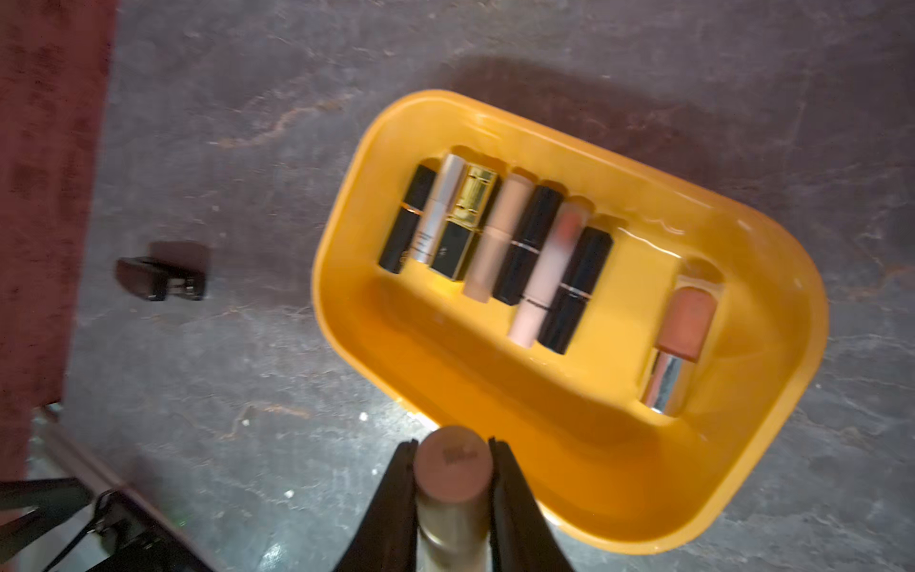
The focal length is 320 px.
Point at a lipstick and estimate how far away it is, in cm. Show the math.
Pixel: (573, 215)
Edge pixels: (517, 343), (578, 204)
Size in the image = √((578 − 517)² + (343 − 204)²) = 152 px
Physical size ≈ 9.3 cm
Depth = focal length × physical size ÷ size in the image = 320 × 9.3 ÷ 152 = 19.6 cm
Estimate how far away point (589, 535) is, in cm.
15.7
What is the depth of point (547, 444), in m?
0.215
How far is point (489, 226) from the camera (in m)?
0.219
